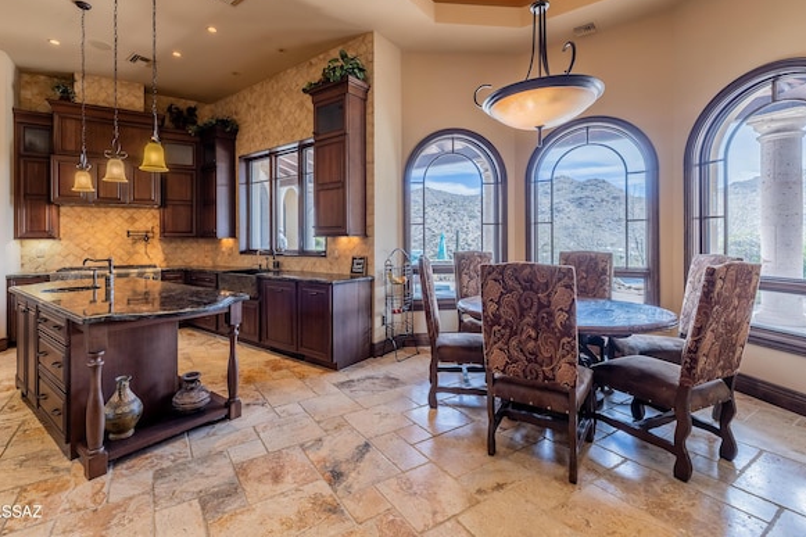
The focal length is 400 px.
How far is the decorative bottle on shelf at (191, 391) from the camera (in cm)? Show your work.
Endpoints: (191, 371), (191, 412)
Real span ≈ 28.6 cm
Span in pixels = 412 - 371 = 41 px
Depth = focal length * real span / span in pixels = 400 * 28.6 / 41 = 279.0 cm
